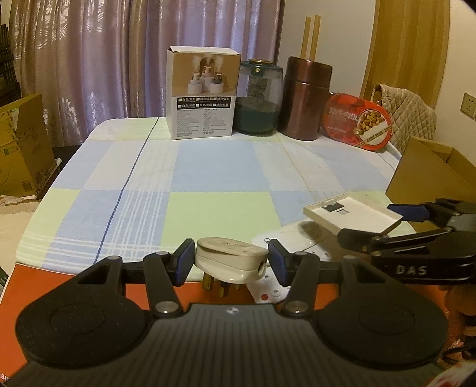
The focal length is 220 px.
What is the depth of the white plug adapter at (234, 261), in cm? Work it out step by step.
Actual size ≈ 4.5 cm
Opposite edges: (195, 255), (266, 267)
Size in the image = √((266 - 195)² + (267 - 255)²) = 72 px
Depth = focal length × actual size / size in the image = 220 × 4.5 / 72 = 13.8 cm
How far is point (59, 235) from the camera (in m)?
0.215
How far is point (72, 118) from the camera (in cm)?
115.7
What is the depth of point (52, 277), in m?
0.171
